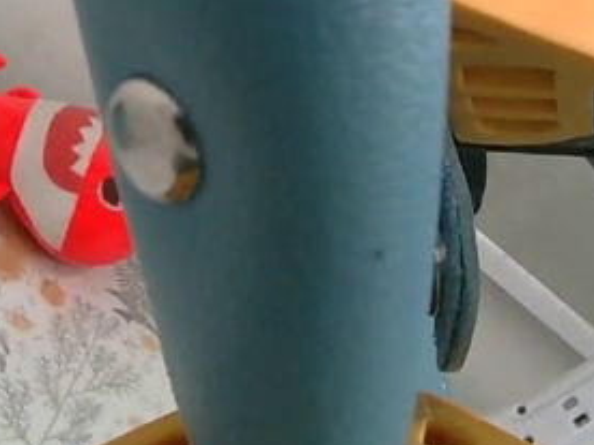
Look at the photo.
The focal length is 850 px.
(1) What's the camera depth reading for the surface at (37, 407)?
Solution: around 19.9 inches
(2) Work out whether the surface at (173, 48) or the surface at (470, 33) is the more distant one.
Solution: the surface at (470, 33)
(3) What is the depth value of the surface at (573, 321)?
Solution: around 32.6 inches
(4) Which sits in front relative to the camera, the surface at (377, 310) or the surface at (511, 377)?
Solution: the surface at (377, 310)
(5) How far is the surface at (33, 289) from where the picture was taken?
Solution: around 22.6 inches
